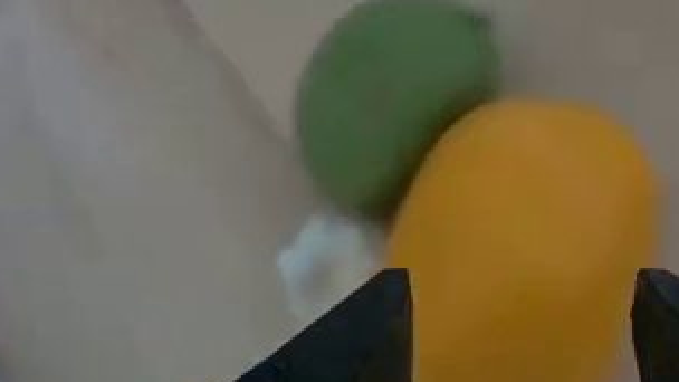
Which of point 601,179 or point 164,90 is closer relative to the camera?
point 601,179

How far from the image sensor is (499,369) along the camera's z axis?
140 mm

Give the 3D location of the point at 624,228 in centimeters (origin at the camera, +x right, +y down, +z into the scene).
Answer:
(5.8, 0.8, 14.1)

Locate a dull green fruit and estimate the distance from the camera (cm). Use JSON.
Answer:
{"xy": [389, 97], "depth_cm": 17.3}

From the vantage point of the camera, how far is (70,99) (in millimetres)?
266

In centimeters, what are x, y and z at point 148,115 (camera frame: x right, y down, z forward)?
(-6.1, -2.5, 25.1)

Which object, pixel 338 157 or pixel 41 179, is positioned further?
pixel 41 179

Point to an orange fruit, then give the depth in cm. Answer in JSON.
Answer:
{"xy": [519, 264], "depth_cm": 13.7}

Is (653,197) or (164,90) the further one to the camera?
(164,90)

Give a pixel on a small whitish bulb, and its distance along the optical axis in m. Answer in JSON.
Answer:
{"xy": [327, 253], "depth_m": 0.189}

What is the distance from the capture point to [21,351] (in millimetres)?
252

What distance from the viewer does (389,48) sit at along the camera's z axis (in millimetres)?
173

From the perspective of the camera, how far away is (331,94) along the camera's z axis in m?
0.177

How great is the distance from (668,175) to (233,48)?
0.463ft

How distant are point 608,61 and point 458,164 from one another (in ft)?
0.220

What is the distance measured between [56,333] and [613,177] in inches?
7.26

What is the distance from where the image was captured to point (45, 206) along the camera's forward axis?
26.1 centimetres

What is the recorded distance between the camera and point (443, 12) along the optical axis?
175 millimetres

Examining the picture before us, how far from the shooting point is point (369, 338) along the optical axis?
8.1cm

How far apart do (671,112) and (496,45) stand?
0.172 ft
